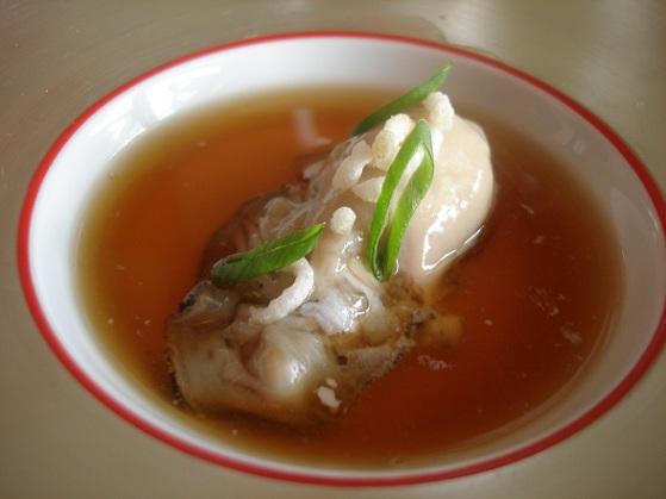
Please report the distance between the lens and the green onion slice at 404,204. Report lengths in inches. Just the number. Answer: 6.7
